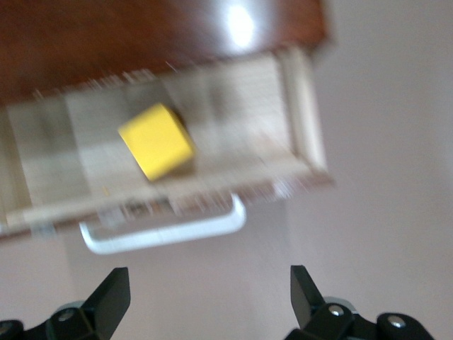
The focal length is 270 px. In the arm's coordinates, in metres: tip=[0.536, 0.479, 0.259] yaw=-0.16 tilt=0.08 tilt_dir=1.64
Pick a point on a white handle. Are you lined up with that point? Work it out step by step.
White handle: at (227, 223)
Going straight down, the gripper lands at: (222, 203)
Offset right in the image ≈ 0.007 m
Offset up in the image ≈ -0.029 m
Image right, in the arm's axes = (cos(yaw), sin(yaw)) = (cos(-0.16), sin(-0.16)) = (0.987, -0.159)
Image up, in the arm's axes = (-sin(yaw), cos(yaw)) = (0.159, 0.987)
Move = offset right × image right + offset up × image up = 0.007 × (0.987, -0.159) + (-0.029) × (0.159, 0.987) = (0.002, -0.030) m
Goal = tip + move = (0.536, 0.479) + (0.002, -0.030) = (0.538, 0.449) m
Length of the move = √(0.002² + (-0.030)²) = 0.030 m
Lined up (within 0.02 m)? 0.030 ≥ 0.02, so no
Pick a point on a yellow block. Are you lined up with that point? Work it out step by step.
Yellow block: at (159, 143)
Going straight down, the gripper lands at: (222, 203)
Offset right in the image ≈ -0.053 m
Offset up in the image ≈ 0.083 m
Image right, in the arm's axes = (cos(yaw), sin(yaw)) = (cos(-0.16), sin(-0.16)) = (0.987, -0.159)
Image up, in the arm's axes = (-sin(yaw), cos(yaw)) = (0.159, 0.987)
Move = offset right × image right + offset up × image up = -0.053 × (0.987, -0.159) + 0.083 × (0.159, 0.987) = (-0.039, 0.090) m
Goal = tip + move = (0.536, 0.479) + (-0.039, 0.090) = (0.497, 0.569) m
Length of the move = √((-0.039)² + 0.090²) = 0.098 m
Lined up (within 0.02 m)? 0.098 ≥ 0.02, so no
